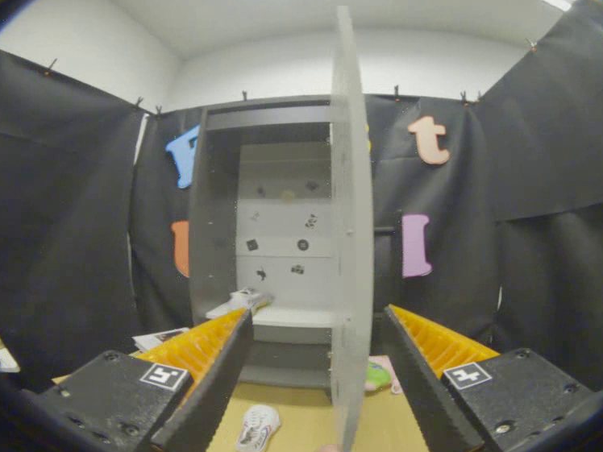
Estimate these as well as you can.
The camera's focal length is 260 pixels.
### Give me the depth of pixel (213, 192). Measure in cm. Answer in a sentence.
The camera is separated from pixel (213, 192) by 72.2cm.

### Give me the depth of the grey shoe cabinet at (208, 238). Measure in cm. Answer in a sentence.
The camera is separated from the grey shoe cabinet at (208, 238) by 70.2cm.

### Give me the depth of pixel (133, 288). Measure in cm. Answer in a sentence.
The camera is separated from pixel (133, 288) by 111.4cm.

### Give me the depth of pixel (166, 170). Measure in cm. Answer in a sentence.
The camera is separated from pixel (166, 170) by 119.3cm.

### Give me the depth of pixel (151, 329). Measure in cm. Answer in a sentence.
The camera is separated from pixel (151, 329) by 109.6cm.

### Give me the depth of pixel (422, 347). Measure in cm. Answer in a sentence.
The camera is separated from pixel (422, 347) by 9.9cm.

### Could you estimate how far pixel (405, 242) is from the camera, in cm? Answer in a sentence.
Pixel (405, 242) has a depth from the camera of 103.3cm.

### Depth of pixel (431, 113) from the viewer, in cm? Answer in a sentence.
The depth of pixel (431, 113) is 104.6cm.

